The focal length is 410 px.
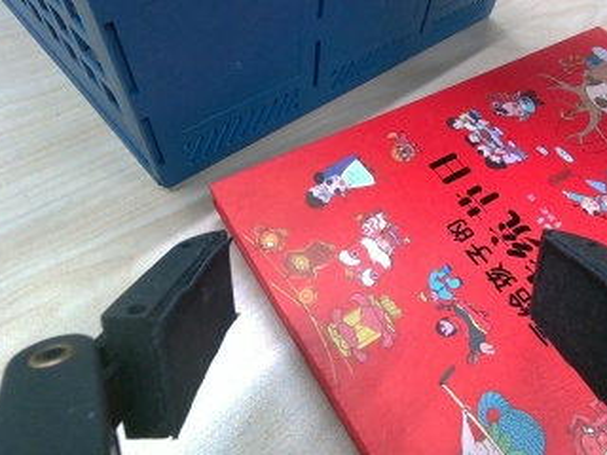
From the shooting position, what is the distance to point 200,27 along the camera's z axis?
0.464 feet

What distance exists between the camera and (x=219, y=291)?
3.61 inches

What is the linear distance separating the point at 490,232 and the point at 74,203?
0.562 ft

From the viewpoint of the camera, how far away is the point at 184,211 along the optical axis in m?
0.181

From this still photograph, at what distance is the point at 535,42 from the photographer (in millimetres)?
266

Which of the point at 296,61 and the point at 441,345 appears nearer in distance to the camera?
the point at 441,345

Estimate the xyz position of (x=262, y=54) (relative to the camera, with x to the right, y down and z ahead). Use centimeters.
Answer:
(-1.6, -7.0, 16.8)

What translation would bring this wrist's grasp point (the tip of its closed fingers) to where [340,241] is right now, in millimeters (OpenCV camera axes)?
(-7, -1, 42)

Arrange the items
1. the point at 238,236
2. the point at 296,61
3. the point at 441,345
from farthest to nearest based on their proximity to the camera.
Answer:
the point at 296,61 > the point at 238,236 > the point at 441,345

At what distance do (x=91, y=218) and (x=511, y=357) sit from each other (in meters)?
0.169

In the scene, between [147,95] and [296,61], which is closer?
[147,95]

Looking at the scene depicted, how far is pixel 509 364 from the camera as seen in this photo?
12.9 centimetres

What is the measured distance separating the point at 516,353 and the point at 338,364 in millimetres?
60

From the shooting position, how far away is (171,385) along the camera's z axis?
2.76 inches

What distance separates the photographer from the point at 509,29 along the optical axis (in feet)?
0.892

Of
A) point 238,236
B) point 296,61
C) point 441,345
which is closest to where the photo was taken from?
point 441,345

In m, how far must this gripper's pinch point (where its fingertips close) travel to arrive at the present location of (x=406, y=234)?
0.047

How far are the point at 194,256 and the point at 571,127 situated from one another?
0.613 ft

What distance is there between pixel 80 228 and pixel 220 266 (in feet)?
0.360

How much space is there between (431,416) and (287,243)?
0.246 ft

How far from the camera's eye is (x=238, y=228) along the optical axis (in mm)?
156

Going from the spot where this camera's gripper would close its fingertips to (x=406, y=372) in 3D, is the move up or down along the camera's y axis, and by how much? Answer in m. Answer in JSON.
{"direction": "down", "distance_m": 0.040}

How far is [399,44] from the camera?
227 millimetres

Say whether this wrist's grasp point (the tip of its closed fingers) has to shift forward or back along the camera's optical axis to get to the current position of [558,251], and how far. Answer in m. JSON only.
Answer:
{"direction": "back", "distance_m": 0.030}

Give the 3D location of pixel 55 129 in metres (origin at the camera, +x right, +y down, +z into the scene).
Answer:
(-0.115, -0.046, 0.202)

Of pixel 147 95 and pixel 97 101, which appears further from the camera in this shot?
pixel 97 101

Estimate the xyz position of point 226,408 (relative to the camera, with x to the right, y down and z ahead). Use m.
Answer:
(-0.025, 0.060, 0.139)
